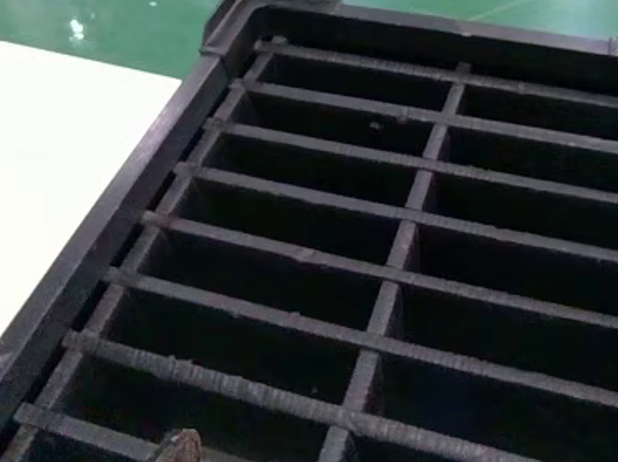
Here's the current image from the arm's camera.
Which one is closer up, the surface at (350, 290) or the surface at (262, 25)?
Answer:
surface at (350, 290)
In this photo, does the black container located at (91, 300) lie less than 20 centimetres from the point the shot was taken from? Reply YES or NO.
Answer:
NO
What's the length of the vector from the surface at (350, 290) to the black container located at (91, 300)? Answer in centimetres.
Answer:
13.6
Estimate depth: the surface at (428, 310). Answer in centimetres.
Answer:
34.3
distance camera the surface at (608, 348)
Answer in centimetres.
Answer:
31.3
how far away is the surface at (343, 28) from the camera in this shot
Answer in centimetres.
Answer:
44.1
